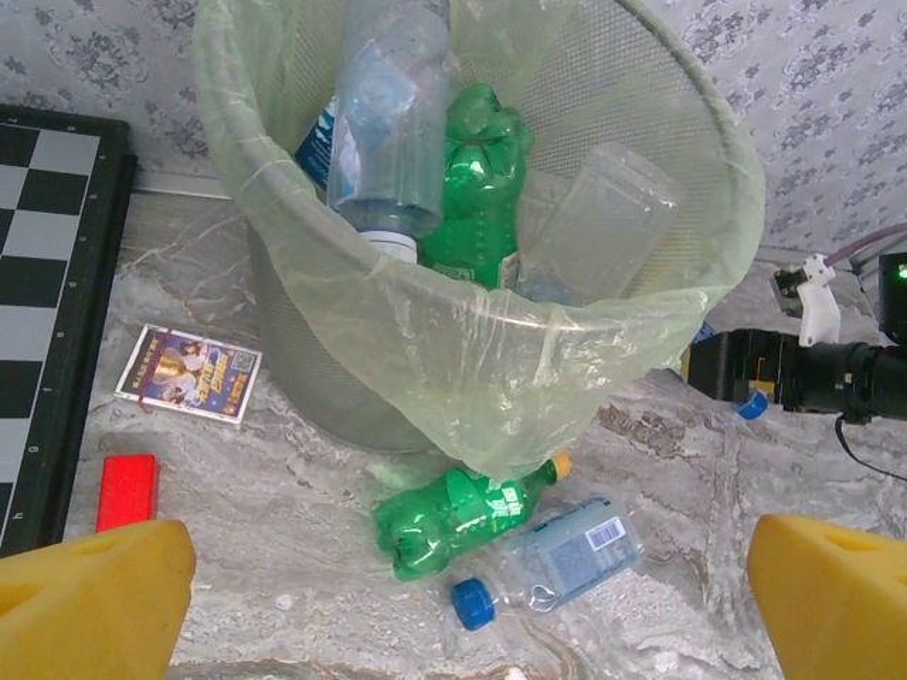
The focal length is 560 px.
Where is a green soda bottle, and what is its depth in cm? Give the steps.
Pixel: (461, 513)
Edge pixels: (451, 469), (484, 544)
Size in pixels = sqrt((484 - 451)^2 + (544 - 469)^2) = 82 px
Real size: about 5.8 cm
Depth = focal length * real size / size in pixels = 560 * 5.8 / 82 = 39.6 cm
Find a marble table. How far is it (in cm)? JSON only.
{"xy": [284, 468], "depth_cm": 42.2}
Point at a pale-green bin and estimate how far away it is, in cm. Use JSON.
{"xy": [567, 369], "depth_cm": 19.8}
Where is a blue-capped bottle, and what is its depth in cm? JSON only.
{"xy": [560, 560], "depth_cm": 40.0}
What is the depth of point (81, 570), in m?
0.07
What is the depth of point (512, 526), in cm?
41.1
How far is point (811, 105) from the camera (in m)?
0.53
